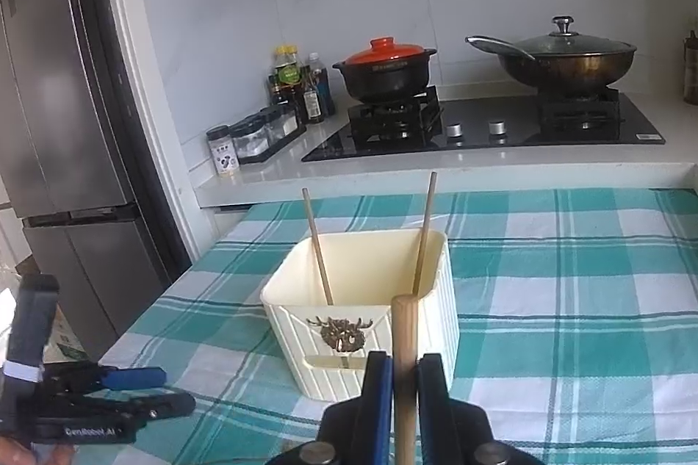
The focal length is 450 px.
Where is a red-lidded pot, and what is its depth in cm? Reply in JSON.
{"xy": [384, 71], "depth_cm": 96.6}
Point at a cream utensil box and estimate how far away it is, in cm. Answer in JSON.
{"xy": [366, 317], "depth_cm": 36.5}
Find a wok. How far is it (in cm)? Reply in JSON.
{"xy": [564, 60], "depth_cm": 79.2}
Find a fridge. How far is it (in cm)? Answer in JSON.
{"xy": [50, 89], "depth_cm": 87.7}
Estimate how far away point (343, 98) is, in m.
1.368
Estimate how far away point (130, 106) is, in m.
0.813
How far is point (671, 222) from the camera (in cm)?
60.5
